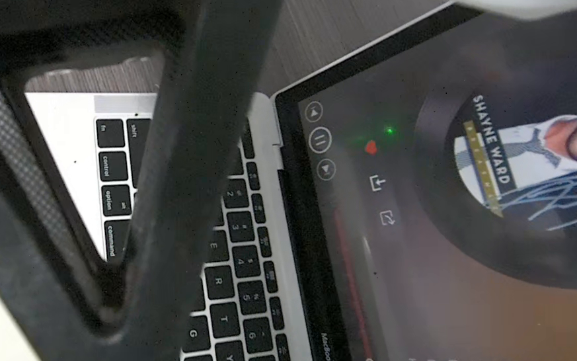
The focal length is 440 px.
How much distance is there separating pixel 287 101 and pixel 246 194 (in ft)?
0.217

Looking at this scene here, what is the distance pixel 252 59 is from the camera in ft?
0.189

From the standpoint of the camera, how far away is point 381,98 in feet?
0.877

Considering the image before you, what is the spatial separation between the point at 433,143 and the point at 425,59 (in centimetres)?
3.9

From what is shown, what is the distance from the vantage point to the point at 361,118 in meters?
0.275

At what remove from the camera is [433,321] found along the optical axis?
0.813ft

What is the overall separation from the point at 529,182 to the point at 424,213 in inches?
1.67

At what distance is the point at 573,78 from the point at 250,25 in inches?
7.82

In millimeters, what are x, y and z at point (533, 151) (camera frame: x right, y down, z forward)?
(93, -12, 227)

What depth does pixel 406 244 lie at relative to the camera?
25.7cm

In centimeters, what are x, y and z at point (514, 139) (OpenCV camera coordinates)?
(8.8, -1.7, 23.1)

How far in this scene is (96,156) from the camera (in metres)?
0.237

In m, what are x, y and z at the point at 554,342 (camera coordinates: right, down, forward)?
(0.095, 0.057, 0.221)

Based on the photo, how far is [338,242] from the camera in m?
0.281

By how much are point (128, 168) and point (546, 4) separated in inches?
7.77

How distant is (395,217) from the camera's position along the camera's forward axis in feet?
0.855

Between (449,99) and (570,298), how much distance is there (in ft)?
0.286

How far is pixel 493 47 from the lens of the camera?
0.778 feet
